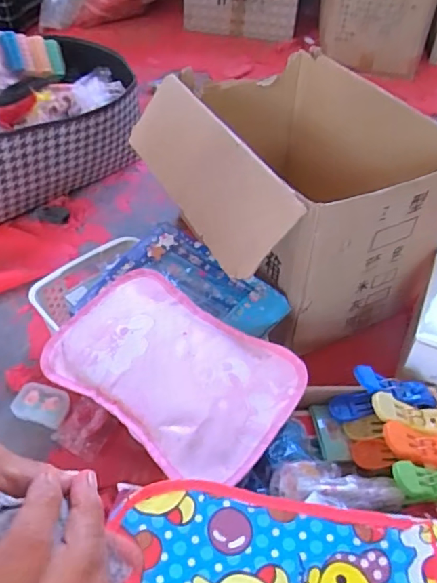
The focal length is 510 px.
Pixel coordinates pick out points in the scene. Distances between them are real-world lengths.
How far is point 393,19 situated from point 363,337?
1037mm

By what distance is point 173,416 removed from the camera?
0.535 meters

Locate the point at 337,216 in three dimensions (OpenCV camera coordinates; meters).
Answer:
(0.135, -0.085, 0.581)

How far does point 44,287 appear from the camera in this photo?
69.8 centimetres

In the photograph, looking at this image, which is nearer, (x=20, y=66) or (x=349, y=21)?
(x=20, y=66)

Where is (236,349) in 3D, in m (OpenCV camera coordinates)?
(0.020, 0.066, 0.584)

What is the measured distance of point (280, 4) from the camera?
158.7cm

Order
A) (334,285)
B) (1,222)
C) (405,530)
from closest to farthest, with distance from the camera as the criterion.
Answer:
(405,530) → (334,285) → (1,222)

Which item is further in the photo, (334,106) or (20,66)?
(20,66)

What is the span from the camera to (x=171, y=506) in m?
0.418

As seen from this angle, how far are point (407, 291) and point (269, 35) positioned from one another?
3.975 ft

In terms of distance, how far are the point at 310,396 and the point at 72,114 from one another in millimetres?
644

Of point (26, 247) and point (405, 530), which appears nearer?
point (405, 530)

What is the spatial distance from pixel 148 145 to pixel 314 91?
0.975 feet

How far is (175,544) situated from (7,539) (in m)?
0.219

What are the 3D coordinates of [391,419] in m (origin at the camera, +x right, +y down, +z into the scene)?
(0.181, 0.135, 0.536)

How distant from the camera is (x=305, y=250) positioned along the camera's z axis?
0.613 m

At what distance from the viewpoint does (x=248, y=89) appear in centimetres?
87.4

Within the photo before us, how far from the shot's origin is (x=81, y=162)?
37.53 inches

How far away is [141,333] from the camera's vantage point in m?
0.596

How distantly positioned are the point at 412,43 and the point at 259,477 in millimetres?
1341

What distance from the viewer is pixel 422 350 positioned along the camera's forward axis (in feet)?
2.024

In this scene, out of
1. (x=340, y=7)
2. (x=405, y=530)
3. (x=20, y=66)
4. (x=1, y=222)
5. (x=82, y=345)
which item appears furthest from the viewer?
(x=340, y=7)
